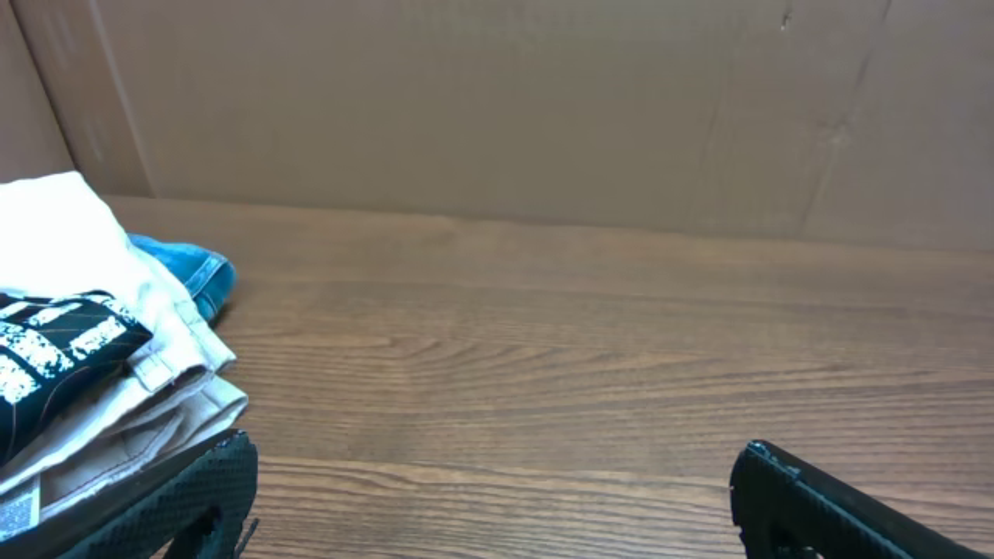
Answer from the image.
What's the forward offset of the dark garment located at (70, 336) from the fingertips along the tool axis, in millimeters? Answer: About 124 mm.
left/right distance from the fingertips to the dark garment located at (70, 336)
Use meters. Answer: 0.196 m left.
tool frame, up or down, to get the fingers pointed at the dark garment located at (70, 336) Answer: Down.
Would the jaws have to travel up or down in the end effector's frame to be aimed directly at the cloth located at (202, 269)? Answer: Down.
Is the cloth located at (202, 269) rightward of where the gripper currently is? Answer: No.
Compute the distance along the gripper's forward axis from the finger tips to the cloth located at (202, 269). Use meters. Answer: About 0.276 m.
